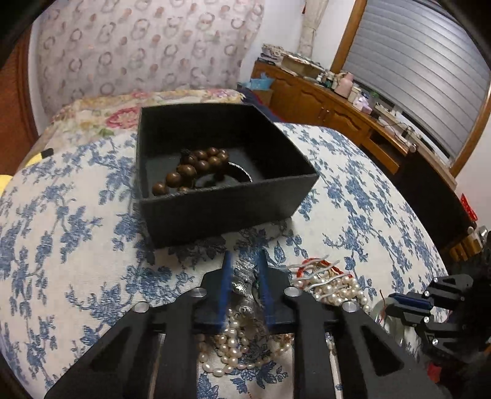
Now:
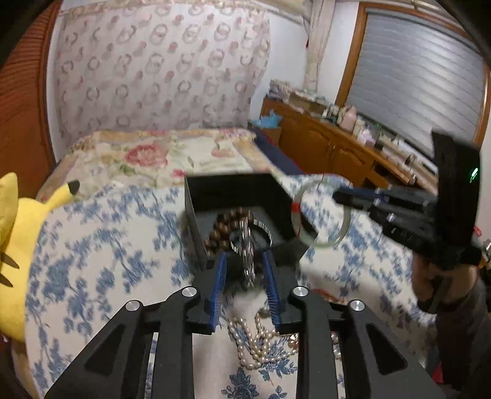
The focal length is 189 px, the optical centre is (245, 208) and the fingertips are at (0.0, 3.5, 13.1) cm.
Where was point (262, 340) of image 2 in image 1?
[237, 334]
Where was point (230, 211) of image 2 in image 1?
[200, 151]
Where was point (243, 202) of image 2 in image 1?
[218, 143]
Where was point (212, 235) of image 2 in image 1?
[169, 178]
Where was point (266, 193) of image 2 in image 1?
[248, 131]
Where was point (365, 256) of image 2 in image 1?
[372, 219]
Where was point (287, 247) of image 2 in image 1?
[268, 189]
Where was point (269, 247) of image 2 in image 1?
[243, 186]
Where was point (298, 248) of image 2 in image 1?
[286, 194]
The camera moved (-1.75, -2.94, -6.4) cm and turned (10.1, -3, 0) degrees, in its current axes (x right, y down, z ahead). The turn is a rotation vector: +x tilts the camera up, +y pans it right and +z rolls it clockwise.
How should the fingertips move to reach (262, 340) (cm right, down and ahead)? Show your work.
In image 1: (237, 334)
Lens distortion: too large to triangulate
Depth ≈ 15.2 cm
Right of the camera ≈ 1.7 cm
Down from the camera ≈ 12.8 cm
From the fingertips = (right, down, depth) - fingertips = (1.7, 12.8, 15.2) - (0.0, 3.5, 13.1) = (1.7, 9.3, 2.1) cm
Would closing now pinch that exact spot? no
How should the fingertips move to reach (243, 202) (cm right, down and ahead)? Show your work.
In image 1: (218, 143)
Lens distortion: too large to triangulate
Depth ≈ 28.8 cm
Right of the camera = (x - centre x) × depth / focal length = (243 - 245) × 28.8 / 189 = -0.3 cm
Down from the camera = (y - centre y) × depth / focal length = (202 - 208) × 28.8 / 189 = -0.9 cm
From the fingertips = (right, down, depth) - fingertips = (-0.3, -0.9, 28.8) - (0.0, 3.5, 13.1) = (-0.3, -4.4, 15.7) cm
Would closing now pinch that exact spot? no
